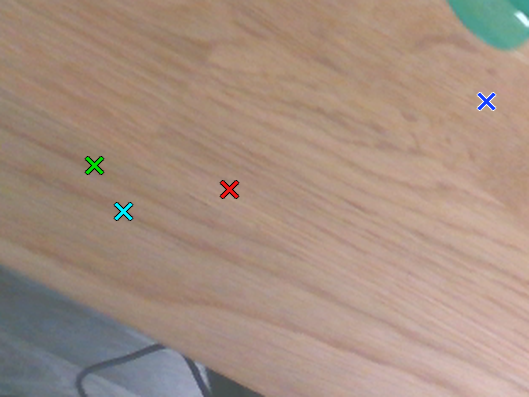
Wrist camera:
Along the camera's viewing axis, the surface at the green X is 331 mm out.
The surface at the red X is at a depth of 341 mm.
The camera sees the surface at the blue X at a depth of 342 mm.
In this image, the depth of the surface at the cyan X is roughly 339 mm.
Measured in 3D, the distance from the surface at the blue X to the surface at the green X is 131 mm.
